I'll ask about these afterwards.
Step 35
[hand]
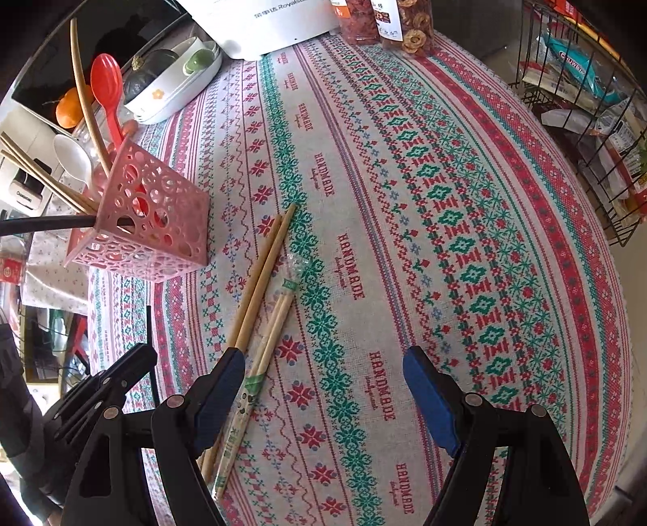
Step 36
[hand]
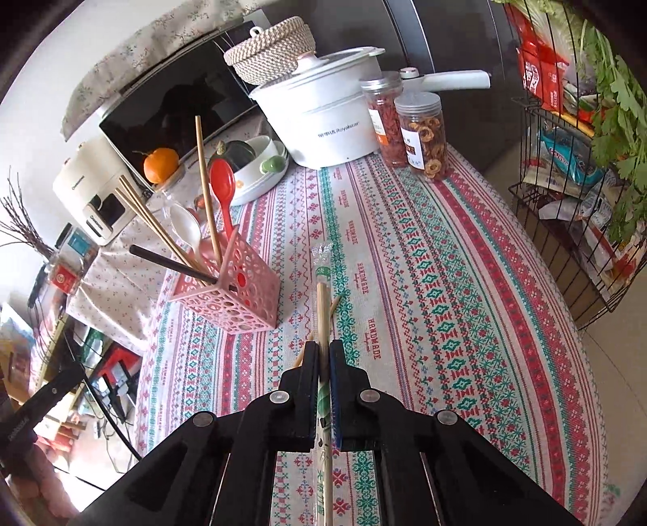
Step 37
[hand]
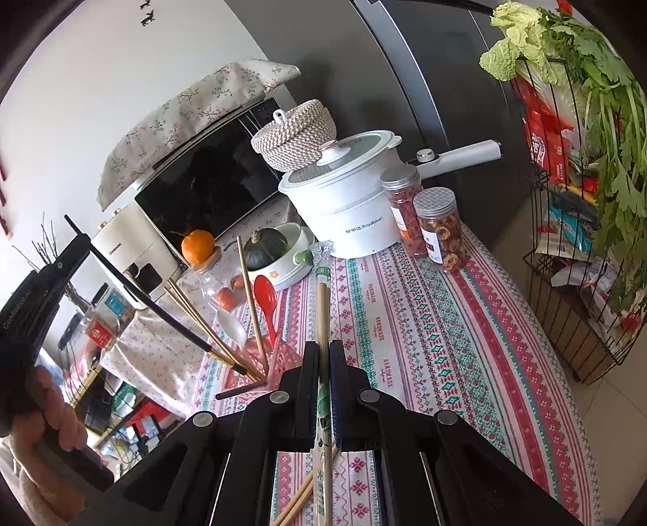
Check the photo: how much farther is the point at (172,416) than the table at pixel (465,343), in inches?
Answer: 22.0 inches, approximately.
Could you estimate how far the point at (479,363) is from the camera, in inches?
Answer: 9.1 inches from the camera.
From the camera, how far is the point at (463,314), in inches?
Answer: 11.2 inches from the camera.
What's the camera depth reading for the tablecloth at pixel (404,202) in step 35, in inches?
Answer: Approximately 5.5 inches.
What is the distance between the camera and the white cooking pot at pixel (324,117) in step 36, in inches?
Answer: The depth is 11.9 inches.
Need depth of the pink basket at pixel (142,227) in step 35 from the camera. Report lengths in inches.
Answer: 4.6 inches.
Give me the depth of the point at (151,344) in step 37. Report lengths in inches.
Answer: I'd say 25.5 inches.
